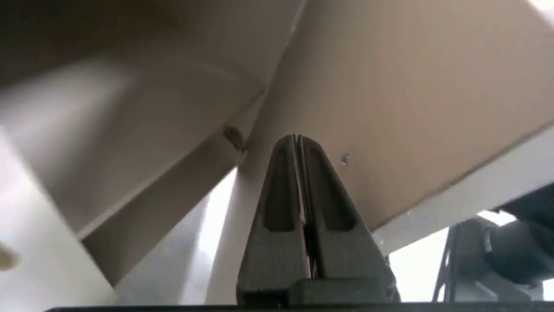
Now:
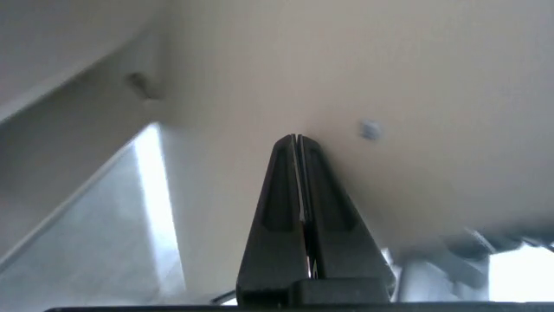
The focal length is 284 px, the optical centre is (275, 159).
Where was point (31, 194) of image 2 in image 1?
[145, 224]
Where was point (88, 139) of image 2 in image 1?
[187, 181]
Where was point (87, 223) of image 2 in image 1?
[171, 254]
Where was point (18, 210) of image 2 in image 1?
[136, 236]
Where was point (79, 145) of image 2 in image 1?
[180, 185]
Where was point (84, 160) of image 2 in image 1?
[184, 198]
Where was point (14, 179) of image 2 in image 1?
[134, 211]
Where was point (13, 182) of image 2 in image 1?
[133, 213]
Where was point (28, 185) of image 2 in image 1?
[143, 216]
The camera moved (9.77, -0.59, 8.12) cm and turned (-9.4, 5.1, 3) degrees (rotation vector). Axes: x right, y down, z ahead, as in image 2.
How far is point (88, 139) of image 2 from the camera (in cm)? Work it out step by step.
Same point in image 1: (187, 181)
Lens distortion: small
Without the rotation = (187, 181) rotated by (9.4, -5.1, -3) degrees = (159, 140)
Shift in x = 159 − 88 = 71 px
Pixels from centre = 159 − 275 = -116 px
Depth = (focal length × move right − pixels from centre × move ahead) / shift = (284 × 9.77 − (-116) × 8.12) / 71 = (2774.68 − (-941.92)) / 71 = 3716.6 / 71 = 52.3 cm
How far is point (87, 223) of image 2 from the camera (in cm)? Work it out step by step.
Same point in image 1: (171, 254)
Lens distortion: small
Without the rotation = (171, 254) rotated by (9.4, -5.1, -3) degrees = (150, 213)
Shift in x = 150 − 87 = 63 px
Pixels from centre = 150 − 275 = -125 px
Depth = (focal length × move right − pixels from centre × move ahead) / shift = (284 × 9.77 − (-125) × 8.12) / 63 = (2774.68 − (-1015)) / 63 = 3789.68 / 63 = 60.2 cm
